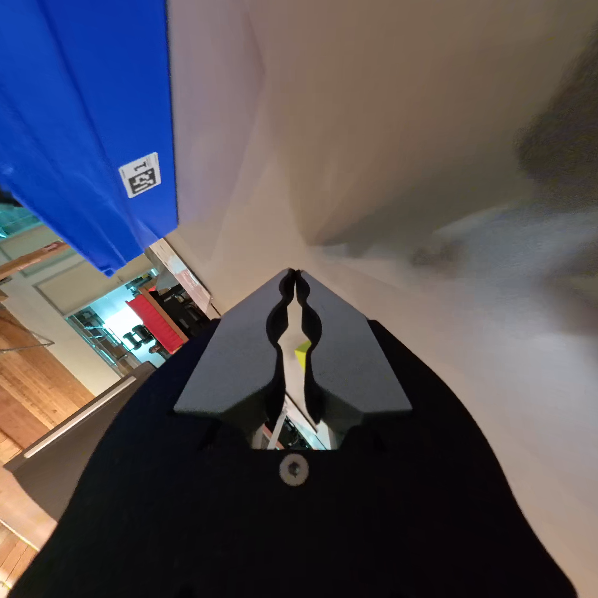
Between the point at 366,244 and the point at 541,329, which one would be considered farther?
the point at 366,244

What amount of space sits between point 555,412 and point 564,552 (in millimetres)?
139

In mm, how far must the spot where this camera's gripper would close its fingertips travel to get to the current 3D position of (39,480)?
585

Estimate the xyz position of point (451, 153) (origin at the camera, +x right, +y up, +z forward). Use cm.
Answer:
(4.6, 4.4, 7.5)

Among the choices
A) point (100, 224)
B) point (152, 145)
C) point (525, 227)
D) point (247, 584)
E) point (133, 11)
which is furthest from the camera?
point (100, 224)

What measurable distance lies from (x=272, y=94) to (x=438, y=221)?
0.087m

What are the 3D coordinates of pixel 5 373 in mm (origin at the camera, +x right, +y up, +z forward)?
(-5406, -1368, 4621)

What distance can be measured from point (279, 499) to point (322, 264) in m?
0.126

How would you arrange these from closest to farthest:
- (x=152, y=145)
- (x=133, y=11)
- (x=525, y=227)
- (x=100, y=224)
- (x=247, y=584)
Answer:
(x=247, y=584)
(x=525, y=227)
(x=133, y=11)
(x=152, y=145)
(x=100, y=224)

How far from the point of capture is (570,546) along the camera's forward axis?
150 mm

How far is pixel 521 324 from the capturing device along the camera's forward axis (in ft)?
0.301

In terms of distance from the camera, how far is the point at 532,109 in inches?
2.33

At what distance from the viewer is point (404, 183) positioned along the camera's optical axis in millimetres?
91

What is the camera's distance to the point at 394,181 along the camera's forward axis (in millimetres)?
93

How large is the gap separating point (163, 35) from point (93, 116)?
54 mm

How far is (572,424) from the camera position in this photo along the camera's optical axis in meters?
0.101

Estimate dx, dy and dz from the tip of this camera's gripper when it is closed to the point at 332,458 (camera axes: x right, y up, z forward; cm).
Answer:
(0.7, -4.7, -10.1)

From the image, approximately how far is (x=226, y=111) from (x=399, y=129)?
9.8cm

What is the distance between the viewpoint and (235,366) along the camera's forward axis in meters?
0.077

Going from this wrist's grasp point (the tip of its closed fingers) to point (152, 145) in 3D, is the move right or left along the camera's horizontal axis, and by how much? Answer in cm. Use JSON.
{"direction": "left", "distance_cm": 10.5}

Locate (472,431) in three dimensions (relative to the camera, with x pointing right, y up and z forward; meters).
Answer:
(0.042, -0.032, 0.061)

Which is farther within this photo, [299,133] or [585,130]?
[299,133]

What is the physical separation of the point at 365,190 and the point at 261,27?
0.070m

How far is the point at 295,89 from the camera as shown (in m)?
0.098

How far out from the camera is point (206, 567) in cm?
3.9

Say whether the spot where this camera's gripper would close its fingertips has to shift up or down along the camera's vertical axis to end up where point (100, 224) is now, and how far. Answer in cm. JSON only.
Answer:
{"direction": "up", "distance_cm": 4.6}
